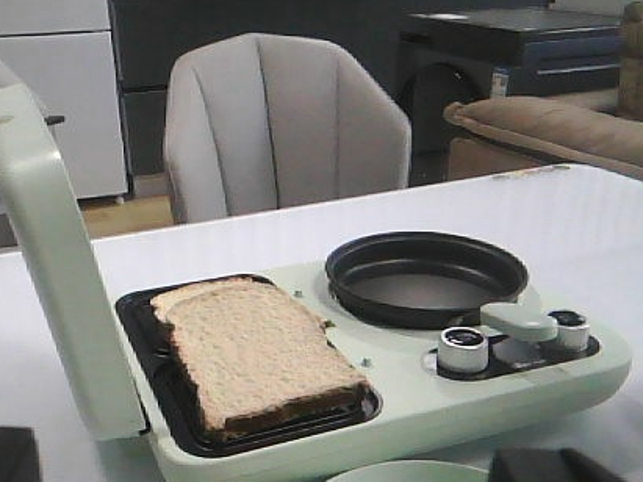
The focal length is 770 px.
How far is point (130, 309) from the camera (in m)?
0.627
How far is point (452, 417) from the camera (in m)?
0.496
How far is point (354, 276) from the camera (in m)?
0.675
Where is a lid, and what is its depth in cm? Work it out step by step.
Pixel: (33, 180)
Opposite edges: (29, 274), (93, 252)
Apparent span = √((93 − 29)² + (274 − 252)²) = 68 px
True span ≈ 3.2 cm
Distance = focal length × true span / apparent span = 770 × 3.2 / 68 = 36.2 cm
